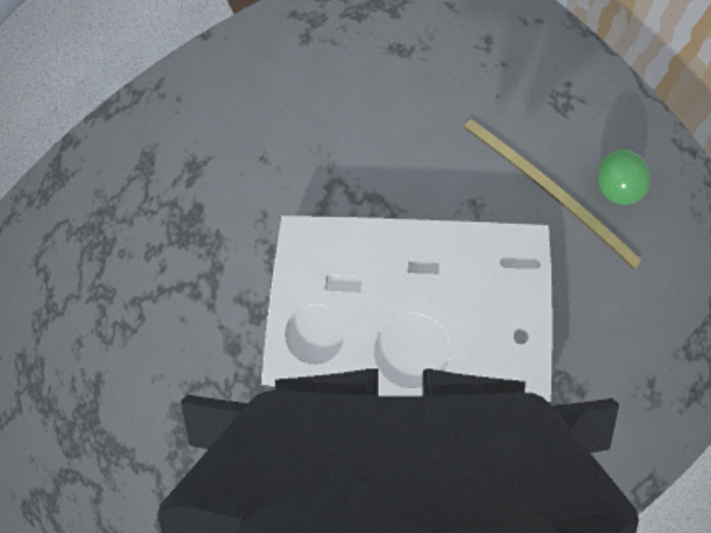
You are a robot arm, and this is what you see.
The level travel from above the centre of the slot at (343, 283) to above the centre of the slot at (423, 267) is 4.8 centimeters.
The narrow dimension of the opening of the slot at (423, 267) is 0.7 centimeters.
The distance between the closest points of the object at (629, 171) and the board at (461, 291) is 5.4 centimeters.
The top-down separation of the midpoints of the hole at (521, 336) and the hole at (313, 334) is 11.9 centimeters.
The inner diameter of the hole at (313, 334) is 3.6 centimeters.
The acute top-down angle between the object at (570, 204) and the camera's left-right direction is 45°.
